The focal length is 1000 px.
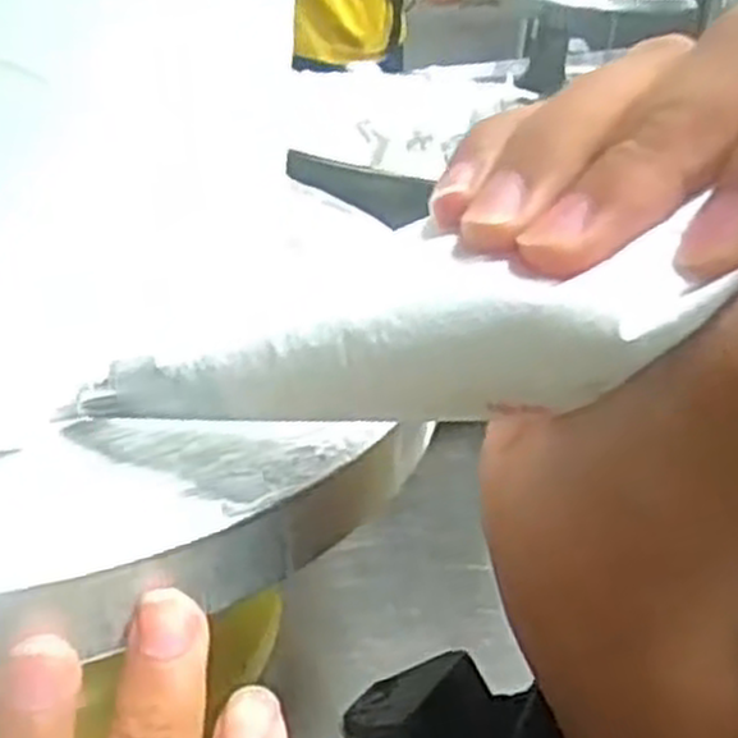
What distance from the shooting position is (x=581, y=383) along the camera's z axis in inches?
6.23

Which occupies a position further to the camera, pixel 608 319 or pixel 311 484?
pixel 311 484

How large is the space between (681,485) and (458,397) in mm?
38

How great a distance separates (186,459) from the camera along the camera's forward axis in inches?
8.22

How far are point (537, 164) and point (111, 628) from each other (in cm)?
11.3

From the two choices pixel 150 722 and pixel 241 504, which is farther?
pixel 241 504

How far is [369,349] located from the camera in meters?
0.17

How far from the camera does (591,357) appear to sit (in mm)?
154

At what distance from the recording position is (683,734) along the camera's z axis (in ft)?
0.60

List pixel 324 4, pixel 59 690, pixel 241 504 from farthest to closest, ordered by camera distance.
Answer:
pixel 324 4, pixel 241 504, pixel 59 690

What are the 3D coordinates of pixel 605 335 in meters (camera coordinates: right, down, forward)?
(0.035, -0.005, 0.150)

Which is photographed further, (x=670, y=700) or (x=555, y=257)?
(x=670, y=700)

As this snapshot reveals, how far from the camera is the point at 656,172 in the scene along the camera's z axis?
0.15 m

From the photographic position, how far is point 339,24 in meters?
1.22

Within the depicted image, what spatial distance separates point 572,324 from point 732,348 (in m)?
0.02

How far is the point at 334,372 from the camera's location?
17.7cm

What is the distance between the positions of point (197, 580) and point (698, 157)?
0.383ft

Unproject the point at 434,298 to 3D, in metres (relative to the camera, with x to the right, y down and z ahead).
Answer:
(0.011, -0.012, 0.166)

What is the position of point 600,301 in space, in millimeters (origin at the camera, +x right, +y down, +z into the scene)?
(35, -10, 152)

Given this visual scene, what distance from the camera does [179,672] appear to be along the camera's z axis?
179mm

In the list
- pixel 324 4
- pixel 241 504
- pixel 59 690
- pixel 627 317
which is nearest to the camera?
pixel 627 317

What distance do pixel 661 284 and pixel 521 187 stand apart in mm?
28

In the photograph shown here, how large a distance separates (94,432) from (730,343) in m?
0.13
